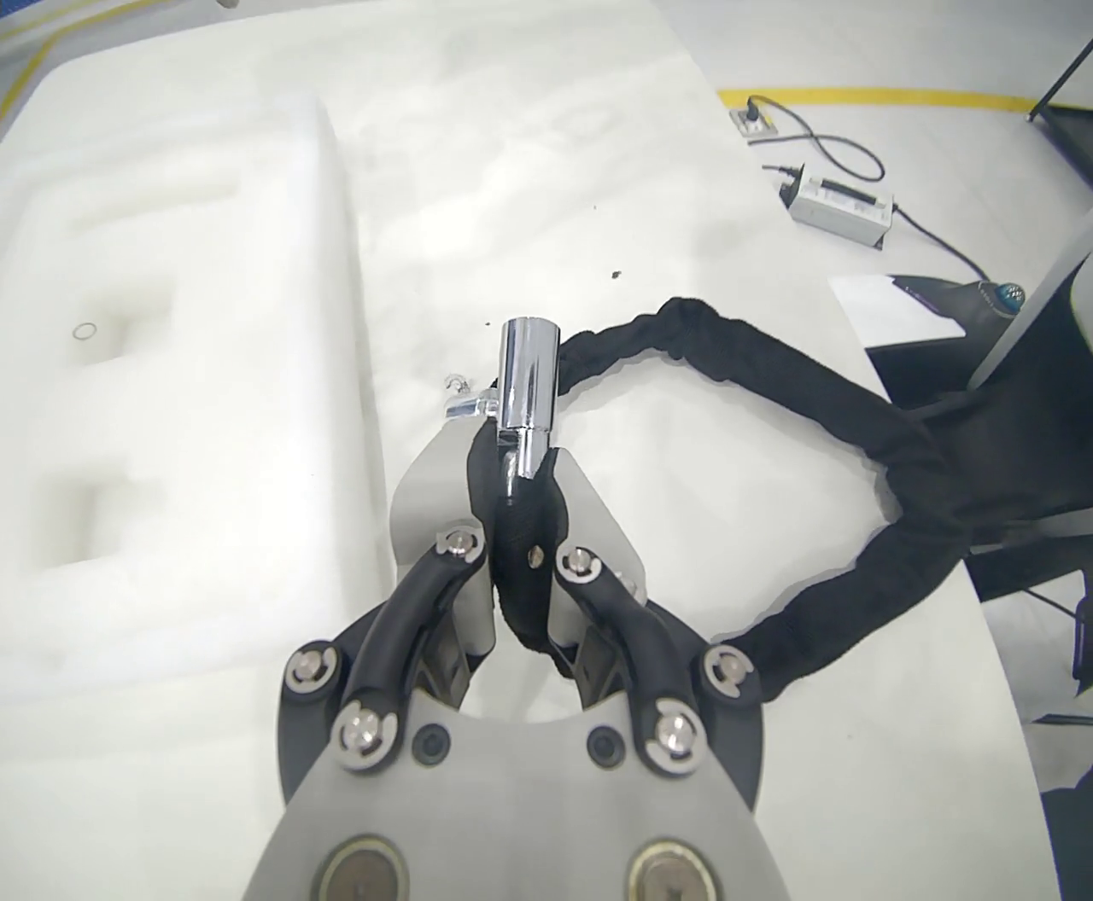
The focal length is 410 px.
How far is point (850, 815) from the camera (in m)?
0.145
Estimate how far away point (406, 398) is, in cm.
20.3
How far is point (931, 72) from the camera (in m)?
1.260
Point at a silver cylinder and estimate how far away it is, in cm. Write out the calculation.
Pixel: (529, 342)
Edges: (498, 404), (554, 407)
Span in the image = sqrt((554 - 498)**2 + (407 - 404)**2) = 56 px
True span ~ 1.7 cm
Distance = focal length * true span / span in the image = 410 * 1.7 / 56 = 12.4 cm
